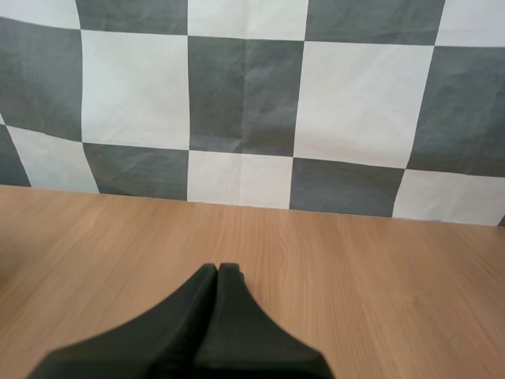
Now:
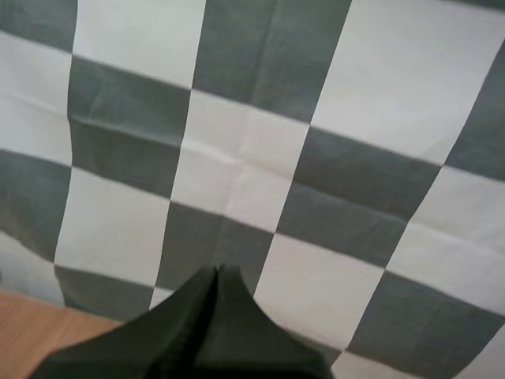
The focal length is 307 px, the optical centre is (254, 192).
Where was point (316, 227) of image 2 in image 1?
[346, 19]
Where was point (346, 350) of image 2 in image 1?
[406, 168]
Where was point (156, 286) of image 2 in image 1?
[191, 149]
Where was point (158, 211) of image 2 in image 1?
[177, 54]
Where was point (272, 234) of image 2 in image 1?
[301, 44]
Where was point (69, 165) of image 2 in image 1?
[78, 28]
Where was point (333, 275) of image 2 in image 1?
[375, 75]
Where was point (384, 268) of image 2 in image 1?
[430, 46]
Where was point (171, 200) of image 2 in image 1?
[189, 35]
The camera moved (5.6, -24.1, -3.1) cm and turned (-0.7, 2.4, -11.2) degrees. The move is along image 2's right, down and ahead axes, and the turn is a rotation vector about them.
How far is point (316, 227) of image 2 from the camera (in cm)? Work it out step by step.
Match in image 1: (346, 19)
Lens distortion: small
Corrected for the turn = (346, 19) rotated by (0.7, -2.4, 11.2) degrees = (365, 36)
Parallax in y = 36 - 227 = -191 px
Pixels from centre = 36 - 192 = -156 px
Depth = (focal length · move down - pixels from centre · move ahead) / parallax = (307 · (-24.1) - (-156) · (-3.1)) / (-191) = (-7398.7 - 483.6) / (-191) = -7882.3 / (-191) = 41.3 cm
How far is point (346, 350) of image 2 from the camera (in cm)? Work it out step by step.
Match in image 1: (406, 168)
Lens distortion: small
Corrected for the turn = (406, 168) rotated by (0.7, -2.4, 11.2) degrees = (393, 193)
Parallax in y = 193 - 350 = -157 px
Pixels from centre = 193 - 192 = 1 px
Depth = (focal length · move down - pixels from centre · move ahead) / parallax = (307 · (-24.1) - 1 · (-3.1)) / (-157) = (-7398.7 - (-3.1)) / (-157) = -7395.6 / (-157) = 47.1 cm
